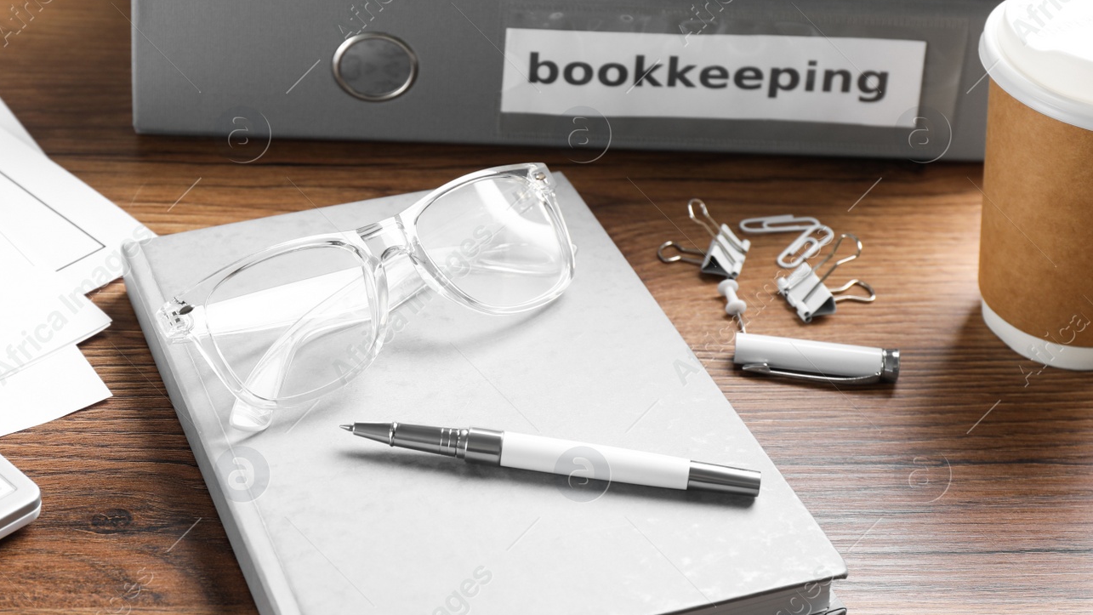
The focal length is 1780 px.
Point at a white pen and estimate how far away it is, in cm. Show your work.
Location: (562, 458)
Endpoints: (342, 425), (759, 483)
Size in the image = √((759 - 342)² + (483 - 425)²) = 421 px
True size ≈ 11.2 cm
Depth = focal length × true size / size in the image = 1780 × 11.2 / 421 = 47.4 cm
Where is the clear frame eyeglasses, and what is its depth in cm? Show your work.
Location: (362, 281)
Endpoints: (171, 338), (559, 212)
Size in the image = √((559 - 171)² + (338 - 212)²) = 408 px
True size ≈ 11.9 cm
Depth = focal length × true size / size in the image = 1780 × 11.9 / 408 = 51.9 cm
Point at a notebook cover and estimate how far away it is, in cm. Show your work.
Location: (480, 522)
Endpoints: (185, 429), (845, 566)
Size in the image = √((845 - 185)² + (566 - 429)²) = 674 px
True size ≈ 17.6 cm
Depth = focal length × true size / size in the image = 1780 × 17.6 / 674 = 46.5 cm
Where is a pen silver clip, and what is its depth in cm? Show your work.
Location: (813, 377)
Endpoints: (743, 368), (879, 382)
Size in the image = √((879 - 743)² + (382 - 368)²) = 137 px
True size ≈ 4.0 cm
Depth = focal length × true size / size in the image = 1780 × 4.0 / 137 = 52.0 cm
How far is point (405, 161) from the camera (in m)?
0.606
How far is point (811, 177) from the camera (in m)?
0.605
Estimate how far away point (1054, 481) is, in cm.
50.3
